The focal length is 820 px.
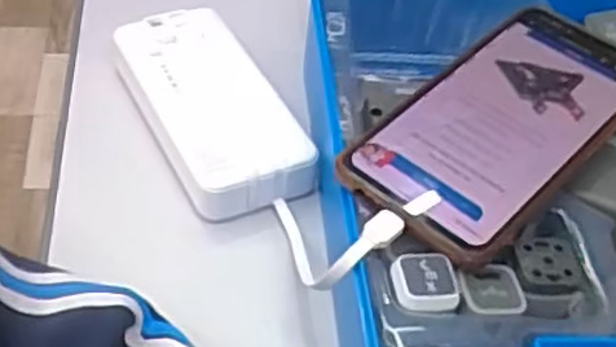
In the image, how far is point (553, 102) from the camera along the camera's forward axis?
38.8 cm

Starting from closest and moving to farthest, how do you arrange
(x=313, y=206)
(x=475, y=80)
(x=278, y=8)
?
(x=475, y=80) < (x=313, y=206) < (x=278, y=8)

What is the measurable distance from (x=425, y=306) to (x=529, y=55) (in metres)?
0.153

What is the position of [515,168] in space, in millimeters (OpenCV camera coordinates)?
(87, -2, 358)

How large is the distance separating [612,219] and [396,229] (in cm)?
10.0

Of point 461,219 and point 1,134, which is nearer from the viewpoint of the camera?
point 461,219

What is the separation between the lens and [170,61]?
0.467m

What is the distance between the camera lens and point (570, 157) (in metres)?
0.362

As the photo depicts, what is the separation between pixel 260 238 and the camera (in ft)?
1.359

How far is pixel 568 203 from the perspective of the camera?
37.1 cm

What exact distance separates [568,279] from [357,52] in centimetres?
21.1

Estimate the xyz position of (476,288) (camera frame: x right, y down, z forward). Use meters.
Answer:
(0.066, 0.045, 0.331)

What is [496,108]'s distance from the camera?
38.4 centimetres

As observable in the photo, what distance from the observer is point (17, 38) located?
148.0 centimetres

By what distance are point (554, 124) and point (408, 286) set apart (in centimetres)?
11.2

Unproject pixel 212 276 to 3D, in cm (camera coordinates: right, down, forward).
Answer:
(-4.7, 5.1, 40.7)

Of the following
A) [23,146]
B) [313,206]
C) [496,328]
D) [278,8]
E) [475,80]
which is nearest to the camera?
[496,328]

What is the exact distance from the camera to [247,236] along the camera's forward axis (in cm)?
41.7

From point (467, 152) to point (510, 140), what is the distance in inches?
0.79

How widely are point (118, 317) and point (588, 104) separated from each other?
22.9 centimetres

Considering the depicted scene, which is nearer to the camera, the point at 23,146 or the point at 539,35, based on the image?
the point at 539,35

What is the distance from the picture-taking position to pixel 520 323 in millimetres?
326
